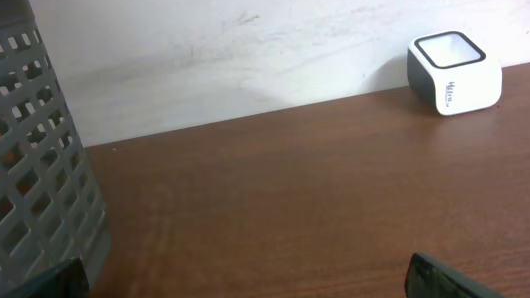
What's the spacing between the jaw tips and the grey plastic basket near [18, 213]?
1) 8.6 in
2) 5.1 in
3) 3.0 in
1
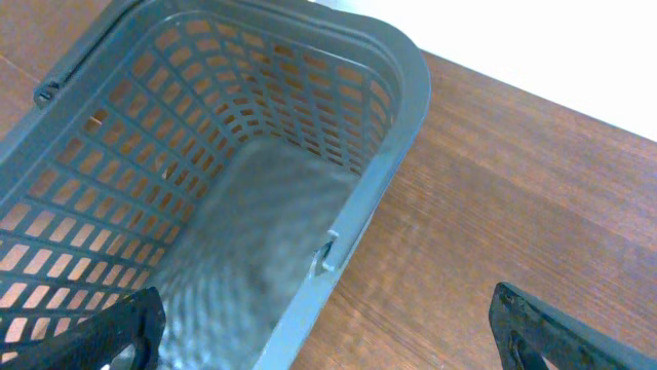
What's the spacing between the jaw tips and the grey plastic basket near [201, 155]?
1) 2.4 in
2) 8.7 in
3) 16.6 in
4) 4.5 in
3
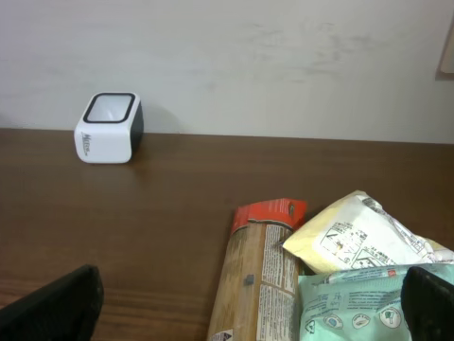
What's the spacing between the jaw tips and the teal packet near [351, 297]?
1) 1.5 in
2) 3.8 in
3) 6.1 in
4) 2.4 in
3
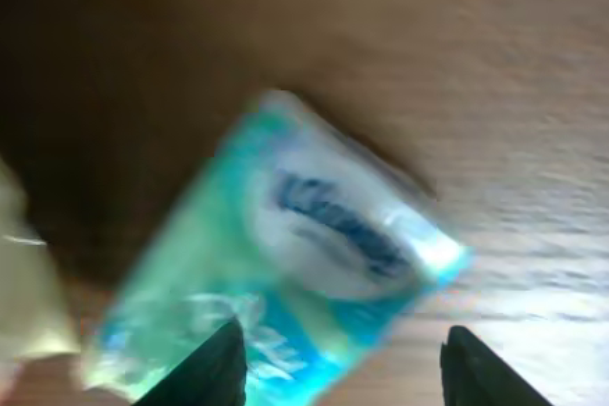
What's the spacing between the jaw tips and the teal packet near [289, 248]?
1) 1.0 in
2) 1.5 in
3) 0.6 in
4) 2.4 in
1
